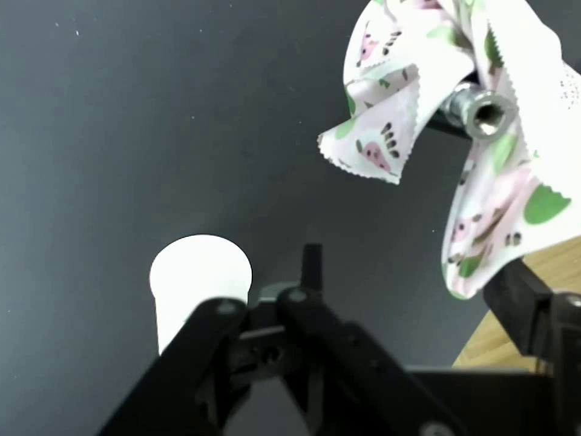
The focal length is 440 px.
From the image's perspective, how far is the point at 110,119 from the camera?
0.356m

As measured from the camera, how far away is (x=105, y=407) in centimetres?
45.5

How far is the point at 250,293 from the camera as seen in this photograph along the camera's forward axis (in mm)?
437

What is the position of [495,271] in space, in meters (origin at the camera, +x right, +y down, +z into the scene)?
(0.069, 0.018, 0.143)

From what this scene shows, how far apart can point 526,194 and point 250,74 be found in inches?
10.78

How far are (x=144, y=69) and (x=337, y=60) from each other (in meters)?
0.151

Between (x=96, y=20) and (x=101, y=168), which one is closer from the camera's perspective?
(x=96, y=20)

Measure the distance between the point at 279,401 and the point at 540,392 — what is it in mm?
449

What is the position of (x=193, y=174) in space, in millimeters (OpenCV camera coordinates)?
(-81, -36, 383)

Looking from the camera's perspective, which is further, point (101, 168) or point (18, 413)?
point (18, 413)

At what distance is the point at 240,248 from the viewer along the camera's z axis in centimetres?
41.7

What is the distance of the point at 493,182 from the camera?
14.2 centimetres

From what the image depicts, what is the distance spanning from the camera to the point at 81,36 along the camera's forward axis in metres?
0.333

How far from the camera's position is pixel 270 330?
0.379 feet

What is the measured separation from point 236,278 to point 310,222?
86 millimetres

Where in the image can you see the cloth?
[549,139]

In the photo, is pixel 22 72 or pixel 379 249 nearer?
pixel 22 72

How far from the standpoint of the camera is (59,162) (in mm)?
362
